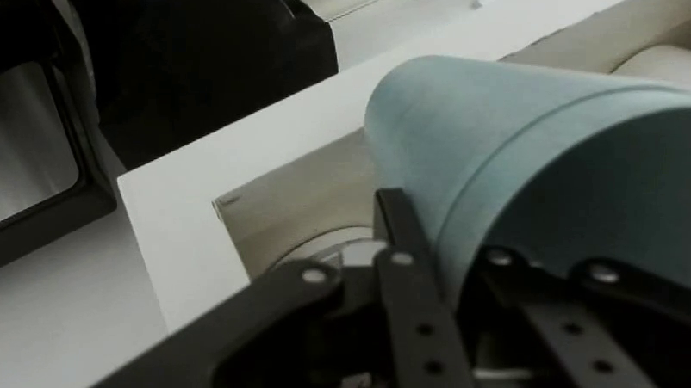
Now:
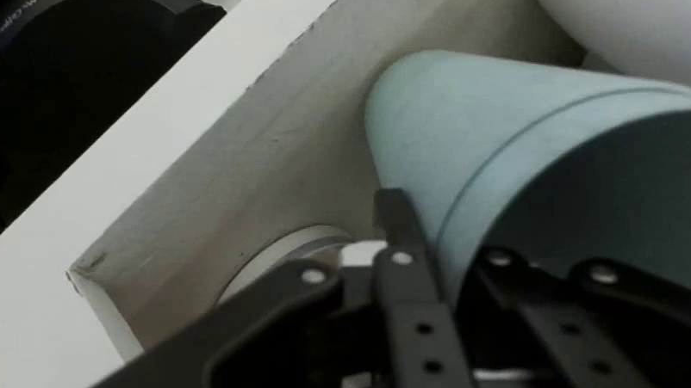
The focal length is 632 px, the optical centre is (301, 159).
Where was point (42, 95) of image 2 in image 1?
[168, 46]
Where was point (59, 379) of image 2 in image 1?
[195, 276]
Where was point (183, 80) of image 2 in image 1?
[330, 95]
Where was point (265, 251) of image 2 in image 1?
[330, 236]
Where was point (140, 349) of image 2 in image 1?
[246, 275]
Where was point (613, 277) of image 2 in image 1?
on the gripper
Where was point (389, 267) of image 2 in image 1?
on the gripper
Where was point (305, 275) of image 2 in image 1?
on the gripper
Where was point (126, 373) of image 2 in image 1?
on the gripper
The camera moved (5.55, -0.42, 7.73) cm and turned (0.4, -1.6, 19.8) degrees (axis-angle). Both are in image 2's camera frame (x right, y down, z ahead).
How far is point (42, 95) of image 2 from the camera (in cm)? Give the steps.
Same point in image 1: (168, 46)
Lens distortion: small
Without the rotation = (168, 46) rotated by (-0.4, 1.6, -19.8) degrees = (157, 99)
Shift in x = 157 - 42 = 115 px
Pixels from centre = 157 - 301 = -144 px
Depth = (focal length · move right - pixels from centre · move ahead) / shift = (632 · 5.55 - (-144) · 7.73) / 115 = (3507.6 - (-1113.12)) / 115 = 4620.72 / 115 = 40.2 cm
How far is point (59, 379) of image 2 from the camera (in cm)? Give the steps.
Same point in image 1: (195, 276)
Lens distortion: small
Without the rotation = (195, 276) rotated by (-0.4, 1.6, -19.8) degrees = (259, 306)
Shift in x = 259 - 59 = 200 px
Pixels from centre = 259 - 301 = -42 px
Depth = (focal length · move right - pixels from centre · move ahead) / shift = (632 · 5.55 - (-42) · 7.73) / 200 = (3507.6 - (-324.66)) / 200 = 3832.26 / 200 = 19.2 cm
